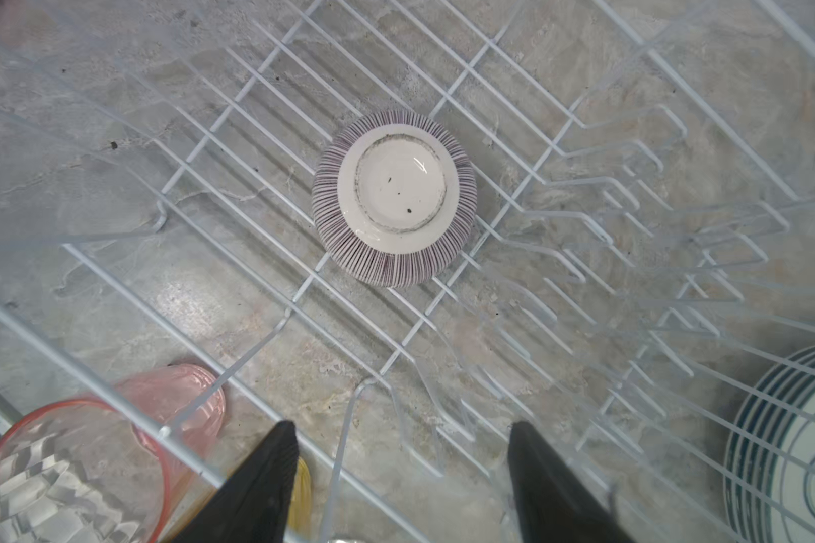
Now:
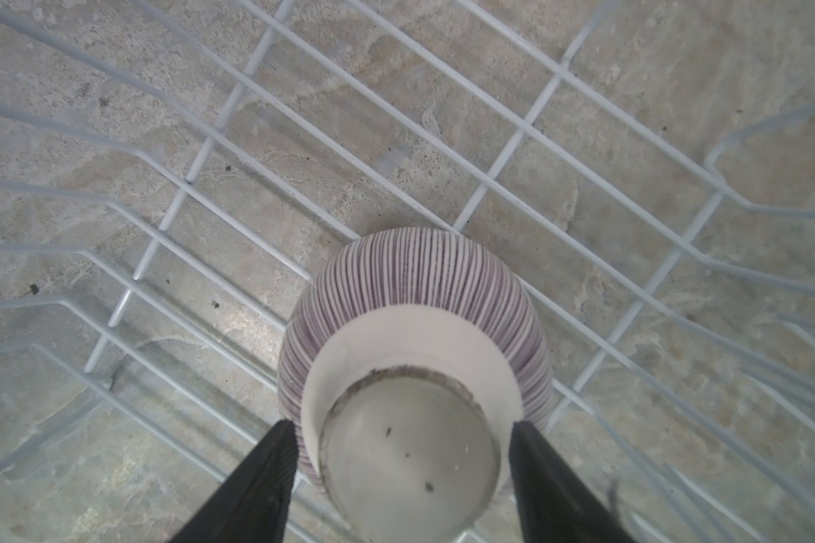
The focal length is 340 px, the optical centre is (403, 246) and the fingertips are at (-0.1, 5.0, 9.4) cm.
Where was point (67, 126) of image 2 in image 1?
[163, 35]
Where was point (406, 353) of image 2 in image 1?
[402, 131]
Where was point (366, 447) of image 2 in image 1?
[377, 183]
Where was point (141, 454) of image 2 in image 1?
[179, 279]
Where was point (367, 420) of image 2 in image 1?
[380, 168]
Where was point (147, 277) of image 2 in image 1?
[207, 146]
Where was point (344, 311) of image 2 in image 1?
[367, 128]
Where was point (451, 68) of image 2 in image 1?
[432, 32]
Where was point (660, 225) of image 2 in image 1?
[546, 139]
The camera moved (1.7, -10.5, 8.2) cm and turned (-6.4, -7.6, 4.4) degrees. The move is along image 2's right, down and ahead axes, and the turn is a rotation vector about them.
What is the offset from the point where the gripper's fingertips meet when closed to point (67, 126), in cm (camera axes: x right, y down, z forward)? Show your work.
Match in image 1: (163, 35)
Lens distortion: small
Corrected for the turn = (163, 35) rotated by (6.4, 7.6, -4.4) degrees = (195, 18)
Parallax in x = 195 − 67 = 128 px
Pixels from centre = 195 − 403 = -208 px
Depth = (focal length × move right − pixels from centre × move ahead) / parallax = (340 × 1.7 − (-208) × 8.2) / 128 = (578 − (-1705.6)) / 128 = 2283.6 / 128 = 17.8 cm
Right of the camera ≈ -17.6 cm
Down from the camera ≈ -6.0 cm
Offset = (right, down, depth) − fingertips = (-17.6, -6.0, 17.8) − (-0.1, 5.0, 9.4) = (-17.5, -11.0, 8.4) cm
If I closed now, would that point be between the fingertips? no
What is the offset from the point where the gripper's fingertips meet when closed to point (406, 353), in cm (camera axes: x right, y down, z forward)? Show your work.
Match in image 1: (402, 131)
Lens distortion: small
Corrected for the turn = (402, 131) rotated by (6.4, 7.6, -4.4) degrees = (437, 85)
Parallax in y = 85 − 353 = -268 px
Pixels from centre = 85 − 246 = -161 px
Depth = (focal length × move down − pixels from centre × move ahead) / parallax = (340 × (-10.5) − (-161) × 8.2) / (-268) = (-3570 − (-1320.2)) / (-268) = -2249.8 / (-268) = 8.4 cm
Right of the camera = (x − centre x) × depth / focal length = (406 − 403) × 8.4 / 340 = 0.1 cm
Down from the camera = (y − centre y) × depth / focal length = (353 − 246) × 8.4 / 340 = 2.6 cm
Offset = (right, down, depth) − fingertips = (0.1, 2.6, 8.4) − (-0.1, 5.0, 9.4) = (0.2, -2.4, -1.0) cm
If I closed now, would that point be between the fingertips? no
